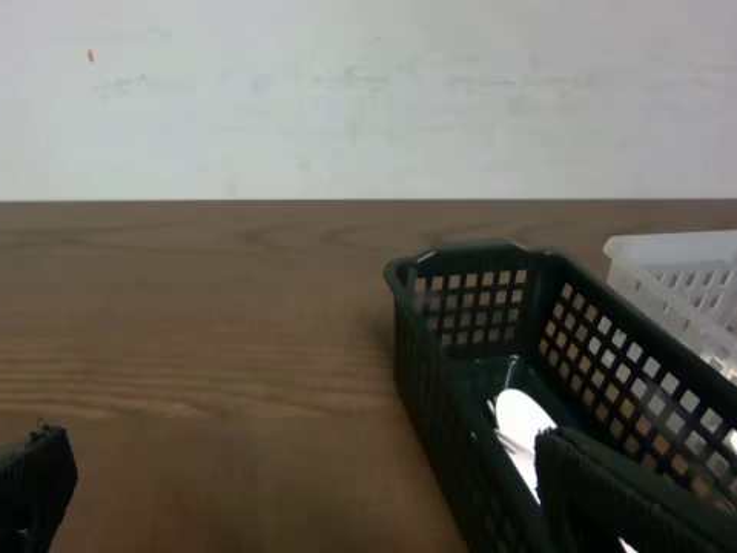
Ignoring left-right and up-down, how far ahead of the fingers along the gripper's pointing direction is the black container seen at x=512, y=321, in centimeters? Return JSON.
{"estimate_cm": 23.2}

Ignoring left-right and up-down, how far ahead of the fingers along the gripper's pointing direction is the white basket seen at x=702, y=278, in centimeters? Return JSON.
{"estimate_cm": 24.8}

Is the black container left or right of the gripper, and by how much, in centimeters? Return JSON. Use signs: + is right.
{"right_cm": 15.1}

